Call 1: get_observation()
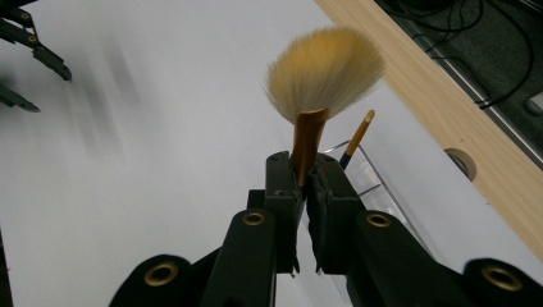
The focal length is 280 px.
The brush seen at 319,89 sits 8 centimetres from the camera.
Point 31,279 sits 30 centimetres from the camera.
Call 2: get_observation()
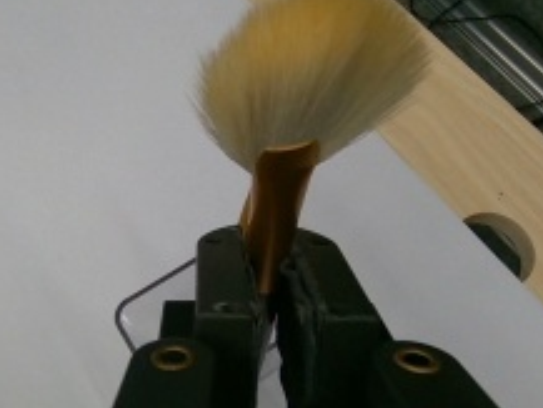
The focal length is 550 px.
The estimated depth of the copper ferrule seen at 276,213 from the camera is 9 centimetres.
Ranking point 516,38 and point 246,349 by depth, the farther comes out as point 516,38.
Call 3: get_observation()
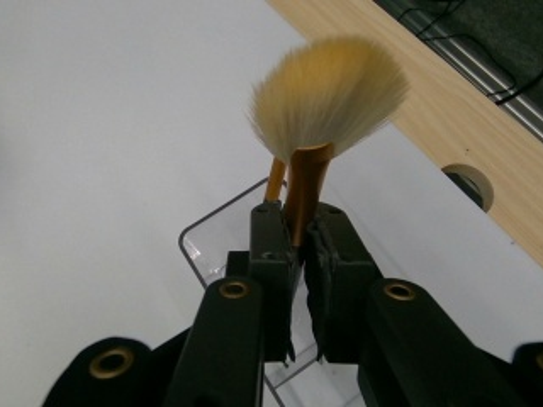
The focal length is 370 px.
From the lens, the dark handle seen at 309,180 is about 9 centimetres away.
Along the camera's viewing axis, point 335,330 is 8 centimetres out.
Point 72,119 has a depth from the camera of 33 centimetres.
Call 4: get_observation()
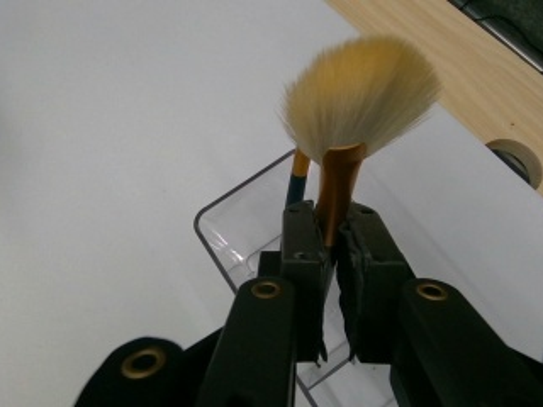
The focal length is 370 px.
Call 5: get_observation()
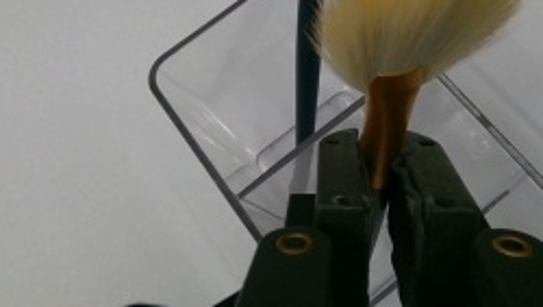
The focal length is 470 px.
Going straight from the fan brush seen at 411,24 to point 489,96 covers 16 centimetres.
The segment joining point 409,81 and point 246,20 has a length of 7 centimetres.
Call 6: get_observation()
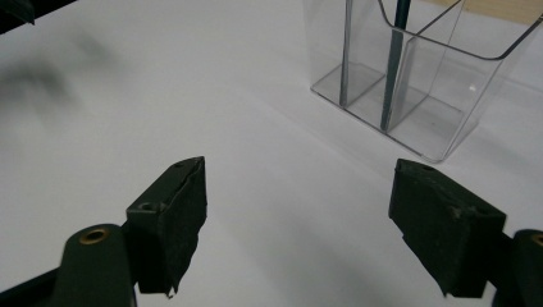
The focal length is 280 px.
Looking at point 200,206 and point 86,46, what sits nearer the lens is point 200,206.
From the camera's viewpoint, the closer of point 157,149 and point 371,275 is point 371,275.
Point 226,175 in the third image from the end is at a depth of 28 centimetres.
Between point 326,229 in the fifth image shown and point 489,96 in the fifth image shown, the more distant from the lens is point 489,96 in the fifth image shown.
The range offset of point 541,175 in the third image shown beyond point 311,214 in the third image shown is 23 centimetres.
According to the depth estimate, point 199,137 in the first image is 36 centimetres from the camera.
